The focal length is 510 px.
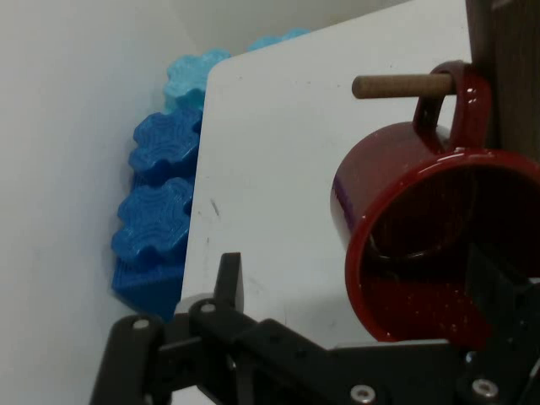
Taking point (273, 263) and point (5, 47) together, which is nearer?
point (273, 263)

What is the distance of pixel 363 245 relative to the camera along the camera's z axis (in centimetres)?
21.0

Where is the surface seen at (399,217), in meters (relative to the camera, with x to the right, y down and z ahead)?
(0.073, 0.009, 0.290)

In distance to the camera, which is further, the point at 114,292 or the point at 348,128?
the point at 114,292

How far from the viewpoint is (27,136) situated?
612mm

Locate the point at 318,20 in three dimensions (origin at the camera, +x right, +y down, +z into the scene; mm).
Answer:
(109, -411, 1162)

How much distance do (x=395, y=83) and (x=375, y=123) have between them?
39.9 centimetres

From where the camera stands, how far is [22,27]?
25.13 inches

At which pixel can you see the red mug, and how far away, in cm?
(422, 237), 29.4 cm

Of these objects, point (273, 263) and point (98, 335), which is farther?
point (98, 335)

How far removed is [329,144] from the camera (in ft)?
2.006

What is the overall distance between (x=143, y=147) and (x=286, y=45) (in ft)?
0.856

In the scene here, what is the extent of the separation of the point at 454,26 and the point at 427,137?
48.3cm

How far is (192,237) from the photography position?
0.599 metres

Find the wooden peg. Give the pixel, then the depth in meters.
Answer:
(396, 84), 0.216 meters

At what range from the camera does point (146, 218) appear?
67.9 cm

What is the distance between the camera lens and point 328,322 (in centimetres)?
48.1

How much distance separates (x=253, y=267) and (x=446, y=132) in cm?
32.8

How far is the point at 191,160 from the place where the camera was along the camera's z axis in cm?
73.6
